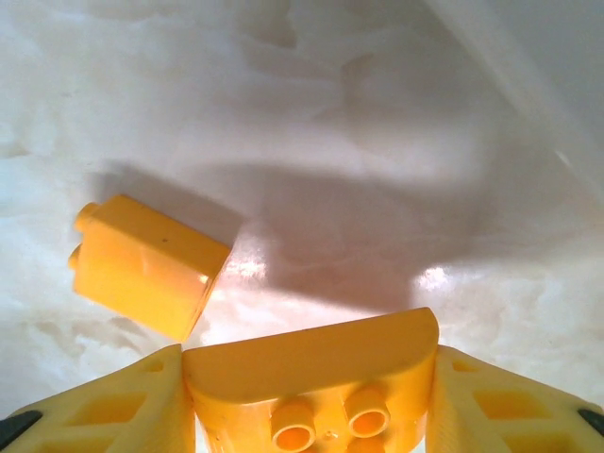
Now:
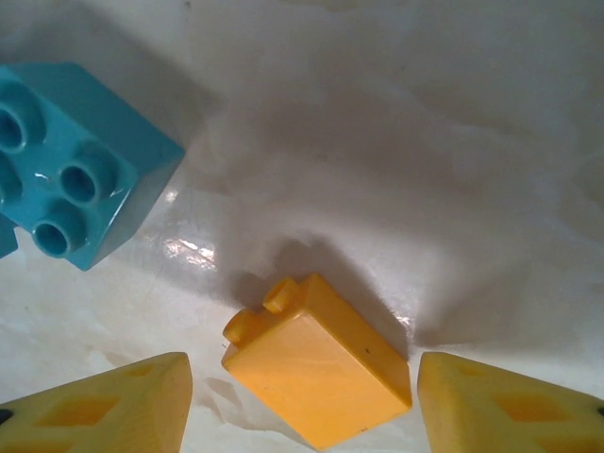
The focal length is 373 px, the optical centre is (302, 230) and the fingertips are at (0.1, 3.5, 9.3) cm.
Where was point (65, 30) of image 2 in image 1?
out of view
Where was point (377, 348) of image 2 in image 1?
[176, 235]
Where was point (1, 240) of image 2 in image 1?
out of view
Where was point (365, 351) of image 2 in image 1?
[162, 241]
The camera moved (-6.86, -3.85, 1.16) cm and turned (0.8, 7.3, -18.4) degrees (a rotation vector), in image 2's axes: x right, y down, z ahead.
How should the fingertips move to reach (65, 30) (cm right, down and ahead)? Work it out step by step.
Match in image 1: out of view, so can't triangulate
Depth ≈ 8.1 cm
Right of the camera = (x − centre x) × depth / focal length = (65 − 302) × 8.1 / 373 = -5.1 cm
Down from the camera = (y − centre y) × depth / focal length = (30 − 230) × 8.1 / 373 = -4.3 cm
Offset = (right, down, depth) − fingertips = (-5.1, -4.3, 8.1) − (0.1, 3.5, 9.3) = (-5.2, -7.8, -1.2) cm
Between the fingers? no
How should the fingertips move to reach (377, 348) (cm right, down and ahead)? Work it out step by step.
Match in image 1: (176, 235)
Lens distortion: small
With the camera's turn undone = (176, 235) rotated by (-0.8, -7.3, 18.4) degrees = (126, 191)
Disparity in x = 126 − 377 = -251 px
Pixels from centre = 126 − 302 = -176 px
Depth = (focal length × move right − pixels from centre × move ahead) / disparity = (373 × (-6.86) − (-176) × 1.16) / (-251) = (-2558.78 − (-204.16)) / (-251) = -2354.62 / (-251) = 9.4 cm
Right of the camera = (x − centre x) × depth / focal length = (377 − 302) × 9.4 / 373 = 1.9 cm
Down from the camera = (y − centre y) × depth / focal length = (348 − 230) × 9.4 / 373 = 3.0 cm
Offset = (right, down, depth) − fingertips = (1.9, 3.0, 9.4) − (0.1, 3.5, 9.3) = (1.8, -0.5, 0.1) cm
Between the fingers? yes
